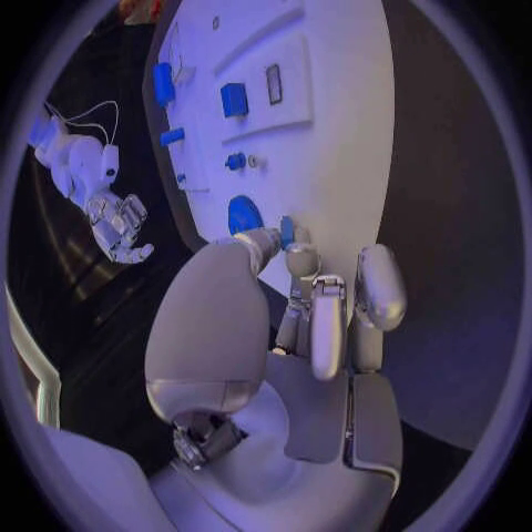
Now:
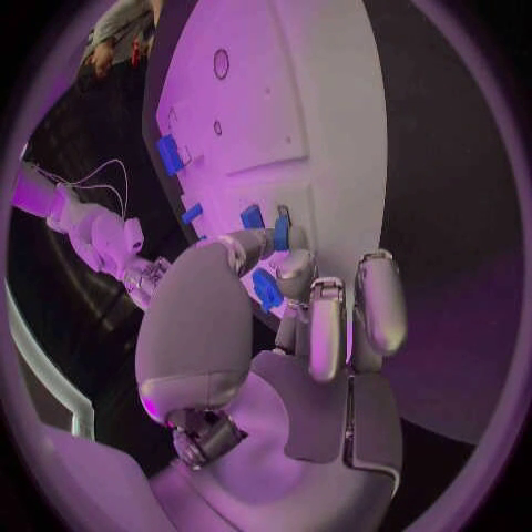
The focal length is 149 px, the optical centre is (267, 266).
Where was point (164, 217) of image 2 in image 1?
[149, 175]
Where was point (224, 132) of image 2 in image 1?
[222, 25]
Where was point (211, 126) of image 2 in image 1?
[210, 28]
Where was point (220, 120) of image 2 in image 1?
[220, 17]
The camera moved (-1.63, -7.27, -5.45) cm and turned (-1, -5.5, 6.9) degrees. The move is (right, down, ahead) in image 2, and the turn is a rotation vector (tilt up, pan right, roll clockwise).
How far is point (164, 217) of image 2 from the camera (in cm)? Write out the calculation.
Same point in image 1: (149, 175)
Lens distortion: too large to triangulate
Depth by eye ~ 52.7 cm
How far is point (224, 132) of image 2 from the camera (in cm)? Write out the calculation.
Same point in image 1: (222, 25)
Lens distortion: too large to triangulate
Depth by eye ~ 11.8 cm
